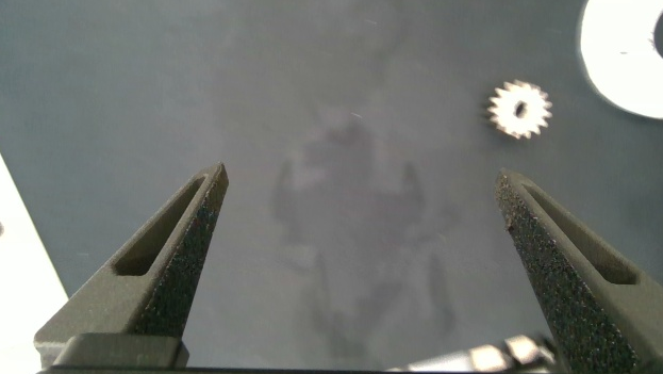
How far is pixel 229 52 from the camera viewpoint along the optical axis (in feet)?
0.965

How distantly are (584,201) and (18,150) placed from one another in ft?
1.688

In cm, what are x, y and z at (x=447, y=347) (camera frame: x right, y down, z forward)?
(11.4, 15.9, 33.8)

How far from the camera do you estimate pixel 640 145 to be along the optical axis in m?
0.301

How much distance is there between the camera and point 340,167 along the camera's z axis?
311 mm

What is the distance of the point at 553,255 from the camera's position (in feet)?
0.291

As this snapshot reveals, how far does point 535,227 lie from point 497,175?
0.760ft

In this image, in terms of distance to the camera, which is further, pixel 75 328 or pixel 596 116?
pixel 596 116

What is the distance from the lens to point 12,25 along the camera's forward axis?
0.291 metres

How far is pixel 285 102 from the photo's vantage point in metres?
0.301

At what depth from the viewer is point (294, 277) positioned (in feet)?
1.080

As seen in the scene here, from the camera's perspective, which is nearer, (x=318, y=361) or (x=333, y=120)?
(x=333, y=120)

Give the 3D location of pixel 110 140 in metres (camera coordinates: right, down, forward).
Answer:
(-0.198, -0.042, 0.307)

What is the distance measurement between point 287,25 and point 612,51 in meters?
0.270

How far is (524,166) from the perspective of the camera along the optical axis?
30.7cm

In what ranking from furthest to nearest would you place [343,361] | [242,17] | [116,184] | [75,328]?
[343,361] → [116,184] → [242,17] → [75,328]

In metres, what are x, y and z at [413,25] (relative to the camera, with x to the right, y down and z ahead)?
(0.069, -0.136, 0.288)

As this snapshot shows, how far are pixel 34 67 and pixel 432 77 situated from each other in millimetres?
344

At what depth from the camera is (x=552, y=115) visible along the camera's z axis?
0.299 m

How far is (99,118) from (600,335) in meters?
0.362

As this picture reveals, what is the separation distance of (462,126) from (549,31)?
104 millimetres

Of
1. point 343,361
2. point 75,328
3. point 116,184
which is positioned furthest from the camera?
point 343,361

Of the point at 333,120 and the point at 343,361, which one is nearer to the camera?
the point at 333,120
